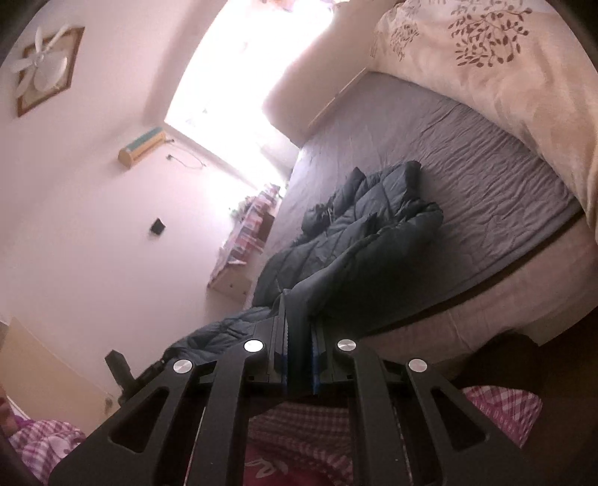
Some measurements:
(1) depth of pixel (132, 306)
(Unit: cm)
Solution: 157.9
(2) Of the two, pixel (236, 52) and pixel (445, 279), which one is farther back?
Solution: pixel (236, 52)
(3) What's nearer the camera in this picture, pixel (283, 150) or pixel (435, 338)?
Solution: pixel (435, 338)
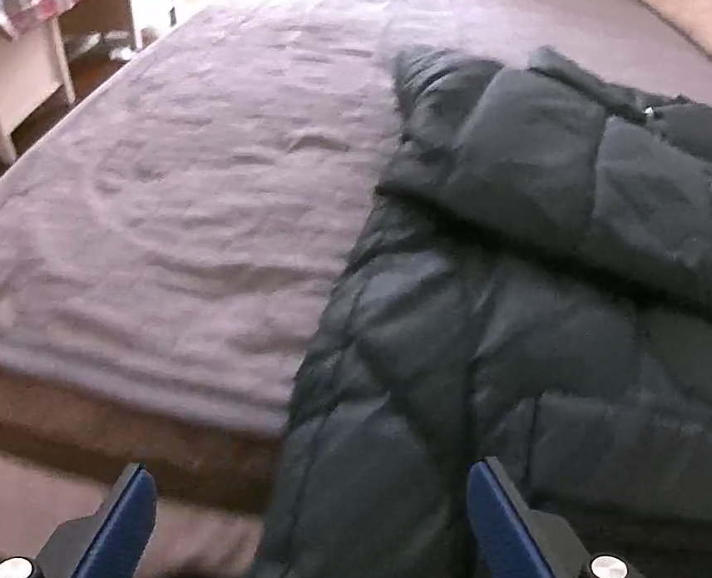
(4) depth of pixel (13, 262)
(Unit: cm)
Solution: 27.4
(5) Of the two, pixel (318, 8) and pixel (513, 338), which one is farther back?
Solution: pixel (318, 8)
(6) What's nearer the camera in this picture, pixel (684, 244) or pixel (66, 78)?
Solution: pixel (684, 244)
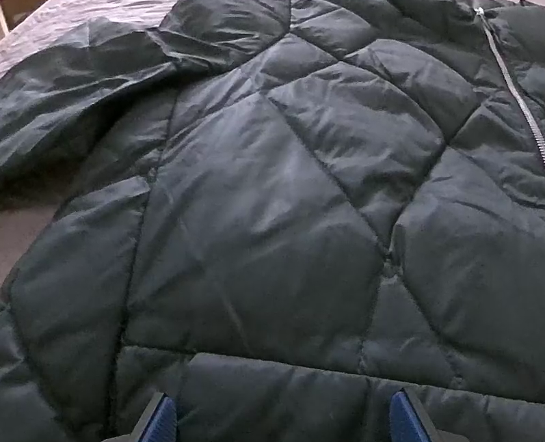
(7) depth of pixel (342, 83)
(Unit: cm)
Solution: 23.4
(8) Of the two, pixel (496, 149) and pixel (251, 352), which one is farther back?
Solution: pixel (496, 149)
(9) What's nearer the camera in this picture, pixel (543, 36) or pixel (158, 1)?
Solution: pixel (543, 36)
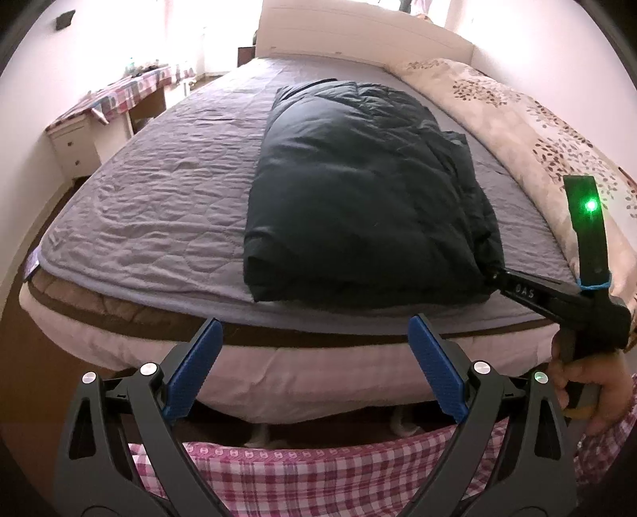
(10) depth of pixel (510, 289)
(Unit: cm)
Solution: 12.9
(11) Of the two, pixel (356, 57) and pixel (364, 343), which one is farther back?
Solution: pixel (356, 57)
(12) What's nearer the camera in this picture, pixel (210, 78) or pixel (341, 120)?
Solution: pixel (341, 120)
